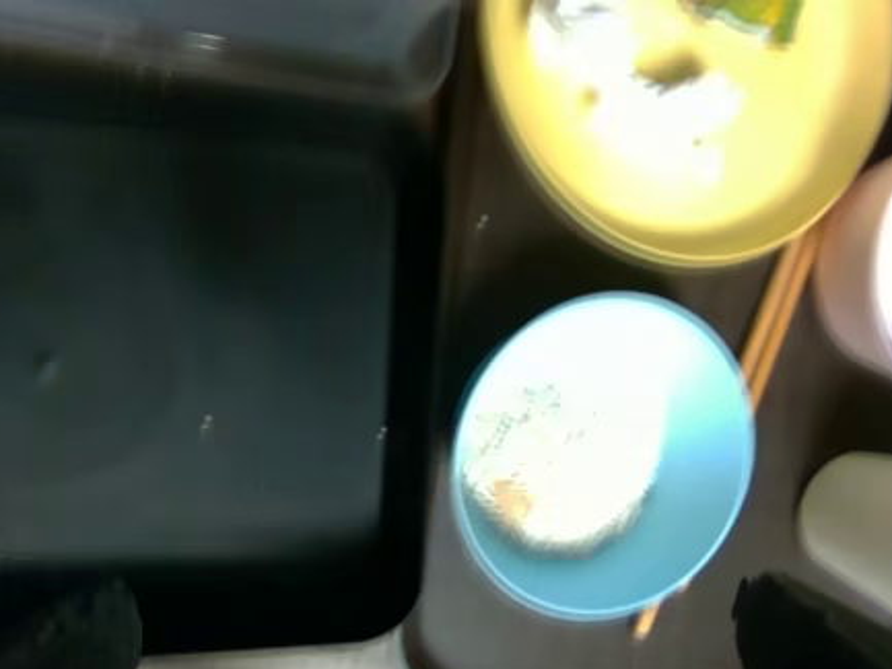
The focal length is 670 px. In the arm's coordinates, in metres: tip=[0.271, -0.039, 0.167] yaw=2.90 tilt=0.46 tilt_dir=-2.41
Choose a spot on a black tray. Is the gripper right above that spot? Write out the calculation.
Black tray: pixel (106, 258)
Going straight down, the gripper lands at: (313, 421)
Gap right in the picture ≈ -0.073 m
Gap up in the picture ≈ 0.061 m
Picture right, in the arm's axes = (cos(yaw), sin(yaw)) = (cos(2.90), sin(2.90)) = (-0.971, 0.239)
Picture up, in the arm's axes = (-sin(yaw), cos(yaw)) = (-0.239, -0.971)
Move = gap right * picture right + gap up * picture up = -0.073 * (-0.971, 0.239) + 0.061 * (-0.239, -0.971) = (0.056, -0.077) m
New position = tip + move = (0.271, -0.039) + (0.056, -0.077) = (0.327, -0.116) m
Length of the move = sqrt(0.056^2 + (-0.077)^2) = 0.095 m
Lined up (within 0.02 m)? 0.095 >= 0.02, so no
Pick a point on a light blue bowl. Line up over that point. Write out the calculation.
Light blue bowl: pixel (600, 585)
Going straight down, the gripper lands at: (313, 421)
Gap right in the picture ≈ 0.110 m
Gap up in the picture ≈ -0.066 m
Picture right, in the arm's axes = (cos(yaw), sin(yaw)) = (cos(2.90), sin(2.90)) = (-0.971, 0.239)
Picture up, in the arm's axes = (-sin(yaw), cos(yaw)) = (-0.239, -0.971)
Move = gap right * picture right + gap up * picture up = 0.110 * (-0.971, 0.239) + (-0.066) * (-0.239, -0.971) = (-0.091, 0.090) m
New position = tip + move = (0.271, -0.039) + (-0.091, 0.090) = (0.180, 0.051) m
Length of the move = sqrt((-0.091)^2 + 0.090^2) = 0.128 m
Lined up before moving (within 0.02 m)? 0.128 >= 0.02, so no
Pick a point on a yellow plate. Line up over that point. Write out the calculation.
Yellow plate: pixel (814, 83)
Going straight down, the gripper lands at: (313, 421)
Gap right in the picture ≈ 0.218 m
Gap up in the picture ≈ 0.145 m
Picture right, in the arm's axes = (cos(yaw), sin(yaw)) = (cos(2.90), sin(2.90)) = (-0.971, 0.239)
Picture up, in the arm's axes = (-sin(yaw), cos(yaw)) = (-0.239, -0.971)
Move = gap right * picture right + gap up * picture up = 0.218 * (-0.971, 0.239) + 0.145 * (-0.239, -0.971) = (-0.246, -0.089) m
New position = tip + move = (0.271, -0.039) + (-0.246, -0.089) = (0.025, -0.128) m
Length of the move = sqrt((-0.246)^2 + (-0.089)^2) = 0.262 m
Lined up before moving (within 0.02 m)? 0.262 >= 0.02, so no
